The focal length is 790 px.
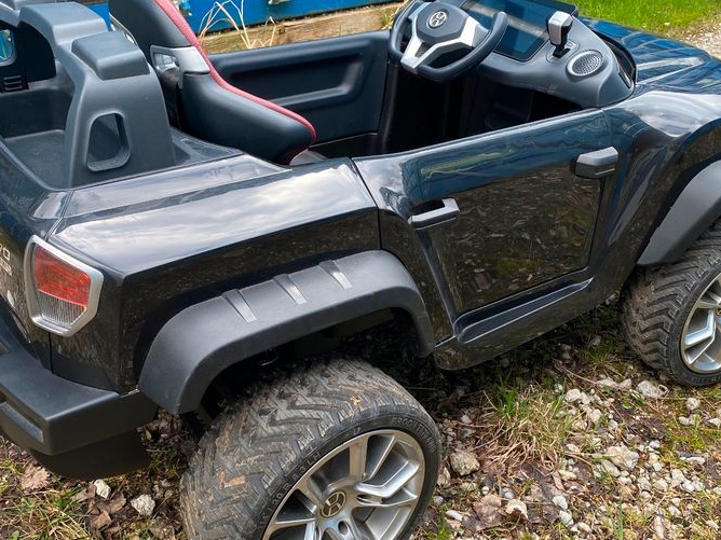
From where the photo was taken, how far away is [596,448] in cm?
280

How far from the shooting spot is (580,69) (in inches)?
102

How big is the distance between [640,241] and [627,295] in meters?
0.30

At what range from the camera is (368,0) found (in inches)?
244

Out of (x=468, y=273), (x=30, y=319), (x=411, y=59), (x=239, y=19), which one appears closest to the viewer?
(x=30, y=319)

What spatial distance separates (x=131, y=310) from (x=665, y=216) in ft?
6.14

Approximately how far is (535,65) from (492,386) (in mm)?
1191

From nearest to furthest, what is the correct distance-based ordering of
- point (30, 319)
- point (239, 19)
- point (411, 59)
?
point (30, 319) → point (411, 59) → point (239, 19)

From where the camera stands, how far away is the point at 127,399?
6.00ft

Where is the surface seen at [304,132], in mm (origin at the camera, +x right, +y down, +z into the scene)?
(-147, -366, 2112)

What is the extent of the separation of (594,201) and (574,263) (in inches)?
9.0

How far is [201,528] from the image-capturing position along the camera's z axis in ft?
6.40

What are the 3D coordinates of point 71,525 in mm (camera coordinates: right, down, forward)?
(-887, 786, 2437)

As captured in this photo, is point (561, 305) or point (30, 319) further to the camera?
point (561, 305)

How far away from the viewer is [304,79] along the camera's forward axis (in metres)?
3.18

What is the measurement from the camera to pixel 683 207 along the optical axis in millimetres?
2704

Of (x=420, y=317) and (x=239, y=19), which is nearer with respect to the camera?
(x=420, y=317)

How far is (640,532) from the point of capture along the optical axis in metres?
2.49

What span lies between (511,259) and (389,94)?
116 centimetres

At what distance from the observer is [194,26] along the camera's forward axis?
5.39 meters

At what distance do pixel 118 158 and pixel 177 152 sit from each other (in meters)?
0.21

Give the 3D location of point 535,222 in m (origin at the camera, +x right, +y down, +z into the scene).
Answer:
(0.54, -0.15, 2.44)
